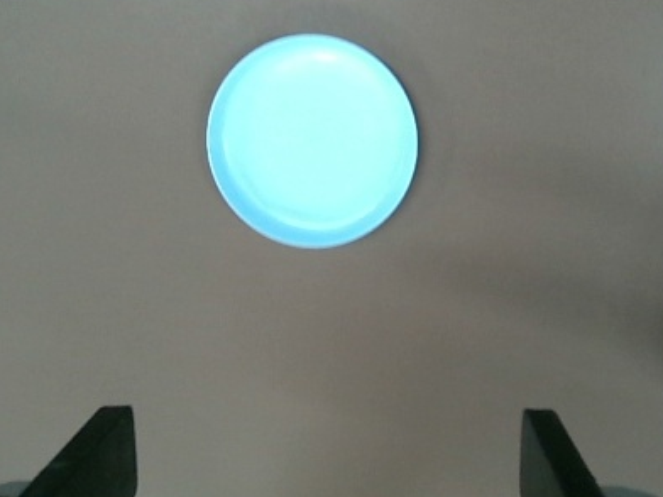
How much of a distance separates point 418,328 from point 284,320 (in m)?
0.128

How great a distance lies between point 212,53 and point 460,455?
451 mm

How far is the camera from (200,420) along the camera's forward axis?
682 mm

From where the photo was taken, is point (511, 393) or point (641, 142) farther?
point (511, 393)

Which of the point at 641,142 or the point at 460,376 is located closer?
the point at 641,142

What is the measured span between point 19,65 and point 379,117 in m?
0.334

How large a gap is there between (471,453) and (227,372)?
0.253 m

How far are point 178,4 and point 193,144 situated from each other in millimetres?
124

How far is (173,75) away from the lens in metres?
0.586

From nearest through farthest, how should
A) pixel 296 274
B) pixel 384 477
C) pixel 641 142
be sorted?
pixel 641 142
pixel 296 274
pixel 384 477

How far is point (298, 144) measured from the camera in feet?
1.914

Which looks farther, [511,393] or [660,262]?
[511,393]

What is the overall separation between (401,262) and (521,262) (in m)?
0.110

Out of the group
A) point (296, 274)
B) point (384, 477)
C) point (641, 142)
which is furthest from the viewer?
point (384, 477)

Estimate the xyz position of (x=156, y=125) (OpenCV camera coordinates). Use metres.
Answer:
(-0.160, -0.113, 0.602)

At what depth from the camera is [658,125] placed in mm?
543

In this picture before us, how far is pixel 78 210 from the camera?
2.084 ft

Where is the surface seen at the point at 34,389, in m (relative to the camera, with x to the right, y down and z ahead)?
(-0.302, 0.143, 0.697)

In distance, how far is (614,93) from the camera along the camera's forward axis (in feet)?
1.774

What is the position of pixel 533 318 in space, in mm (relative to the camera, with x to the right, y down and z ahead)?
(188, 65, 607)

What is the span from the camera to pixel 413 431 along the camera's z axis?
65.5 centimetres

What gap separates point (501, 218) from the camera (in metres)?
0.584

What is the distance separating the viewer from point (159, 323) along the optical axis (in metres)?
0.657
